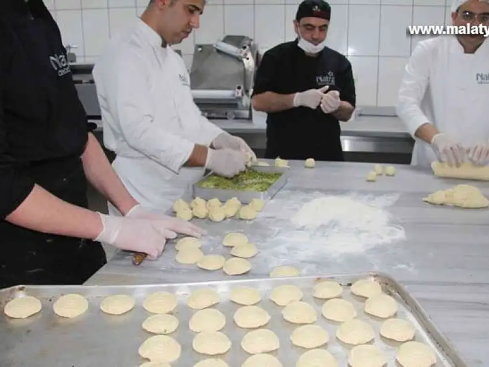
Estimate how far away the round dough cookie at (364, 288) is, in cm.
112.0
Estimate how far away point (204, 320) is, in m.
1.02
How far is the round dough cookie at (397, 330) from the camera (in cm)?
99.0
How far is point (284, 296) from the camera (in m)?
1.11
